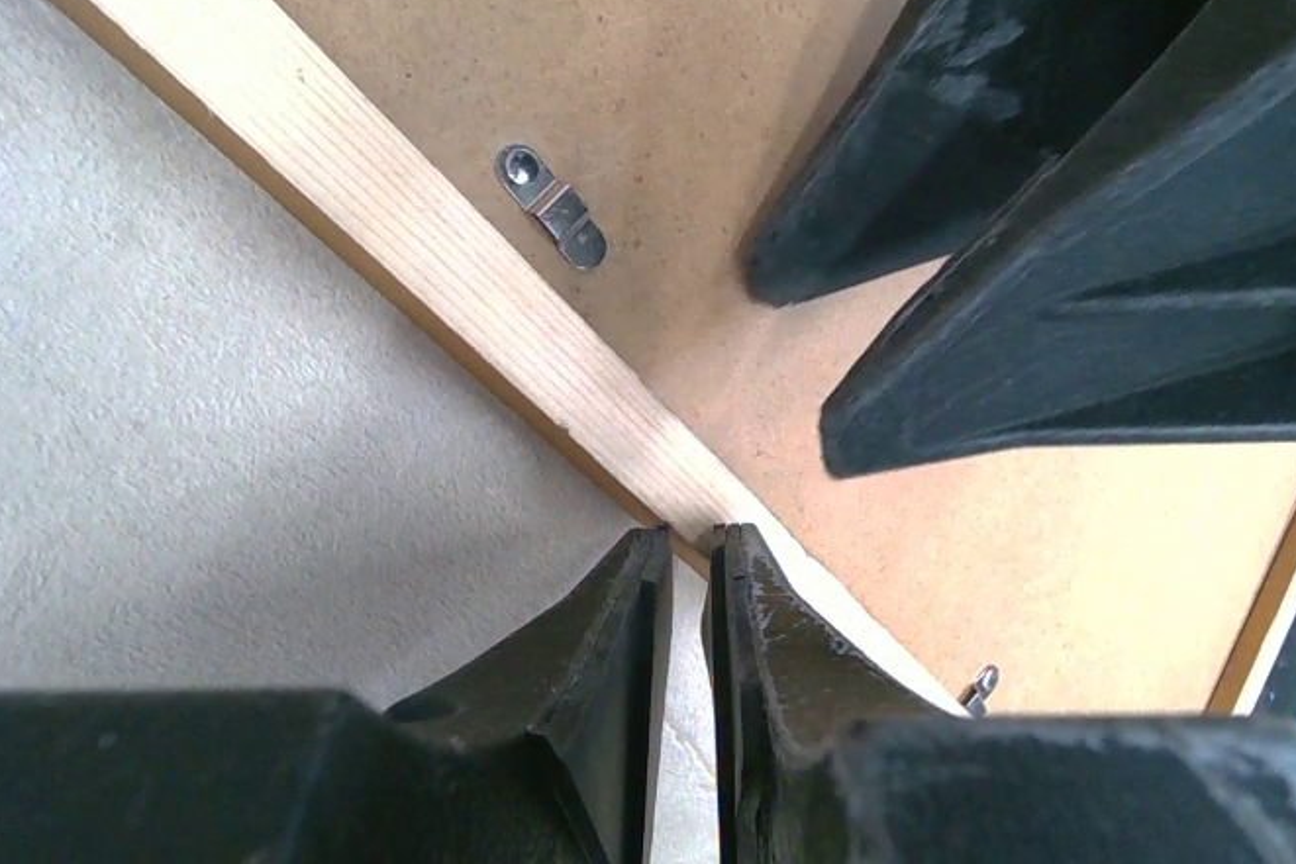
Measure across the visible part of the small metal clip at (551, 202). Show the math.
Physical size: about 2.3 cm
Endpoints: (504, 148), (600, 259)
Apparent size = sqrt((600 - 504)^2 + (259 - 148)^2) = 147 px
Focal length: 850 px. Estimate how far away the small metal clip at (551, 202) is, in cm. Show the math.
Depth = focal length * physical size / apparent size = 850 * 2.3 / 147 = 13.3 cm
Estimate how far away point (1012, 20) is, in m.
0.131
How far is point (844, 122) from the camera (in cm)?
13.9
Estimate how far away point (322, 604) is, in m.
0.130
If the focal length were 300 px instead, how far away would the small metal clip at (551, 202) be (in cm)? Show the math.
Depth = focal length * physical size / apparent size = 300 * 2.3 / 147 = 4.7 cm
